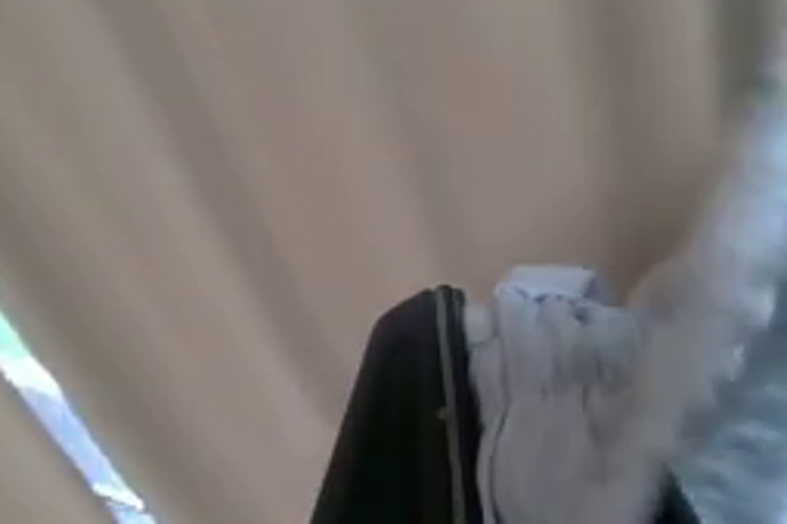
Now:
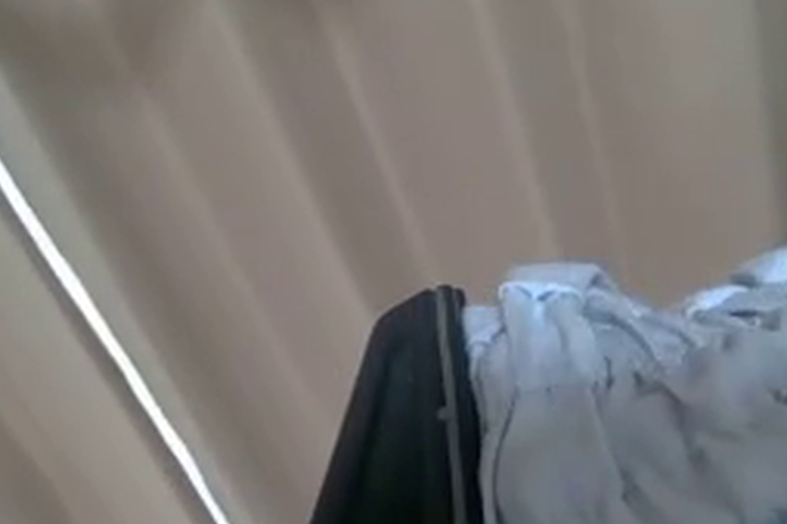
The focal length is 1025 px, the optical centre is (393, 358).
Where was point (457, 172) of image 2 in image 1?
[284, 79]
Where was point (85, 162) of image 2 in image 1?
out of view
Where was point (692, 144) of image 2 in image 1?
[509, 44]
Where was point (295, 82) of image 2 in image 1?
out of view
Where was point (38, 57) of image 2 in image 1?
out of view
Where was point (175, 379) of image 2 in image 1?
[14, 302]
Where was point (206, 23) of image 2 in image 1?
out of view
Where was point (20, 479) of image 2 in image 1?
out of view
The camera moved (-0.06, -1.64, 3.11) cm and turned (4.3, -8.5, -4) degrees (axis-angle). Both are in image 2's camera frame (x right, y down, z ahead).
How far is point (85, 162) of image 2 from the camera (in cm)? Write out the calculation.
Match in image 1: out of view, so can't triangulate
Estimated depth ≈ 73.9 cm
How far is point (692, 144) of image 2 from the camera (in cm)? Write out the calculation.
Match in image 1: (509, 44)
Lens distortion: small
With the camera's turn undone = (509, 44) rotated by (-4.3, 8.5, 4) degrees = (682, 133)
Disparity in y = 133 − 144 = -11 px
Pixels from centre = 133 − 358 = -225 px
Depth = (focal length × move down − pixels from centre × move ahead) ÷ disparity = (1025 × (-1.64) − (-225) × 3.11) ÷ (-11) = (-1681 − (-699.75)) ÷ (-11) = -981.25 ÷ (-11) = 89.2 cm
